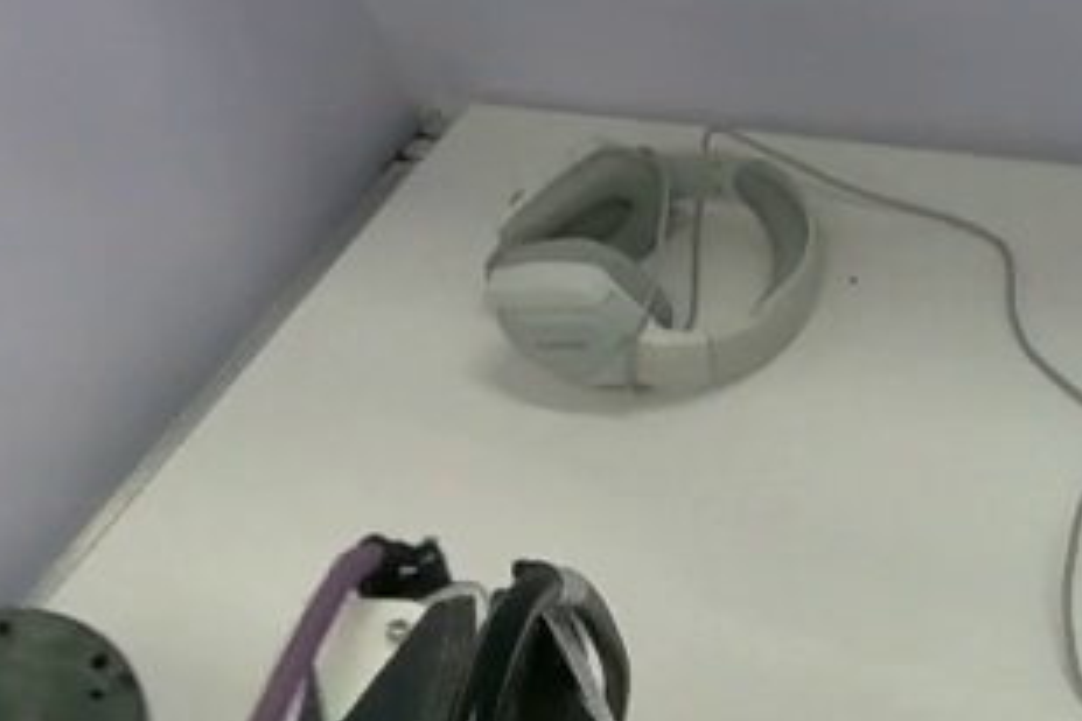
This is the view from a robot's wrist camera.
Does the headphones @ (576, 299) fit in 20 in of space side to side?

yes

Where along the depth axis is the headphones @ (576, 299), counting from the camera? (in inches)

32.1

